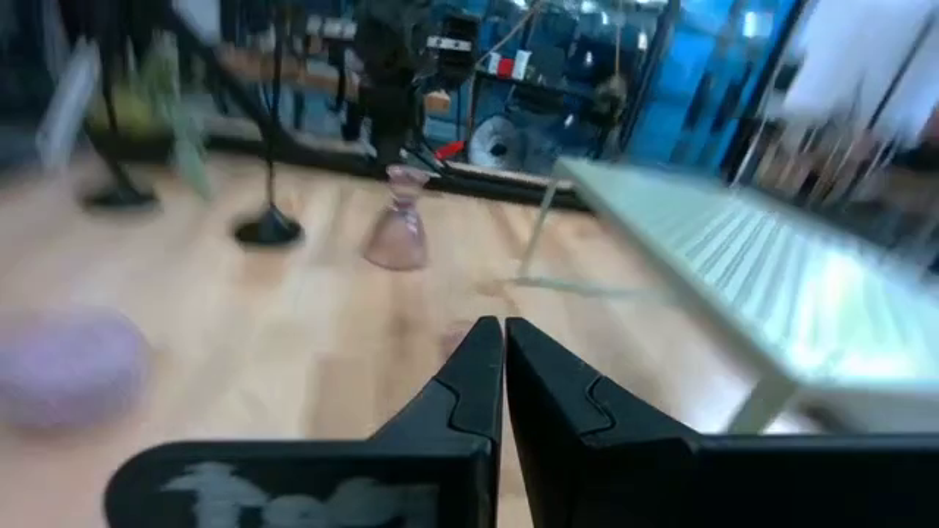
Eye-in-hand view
gripper-frame in-plane end effector move to the lilac puck at pixel 74,352: Left 211mm, down 70mm.
the lilac puck at pixel 74,352 distance along gripper axis: 112mm.
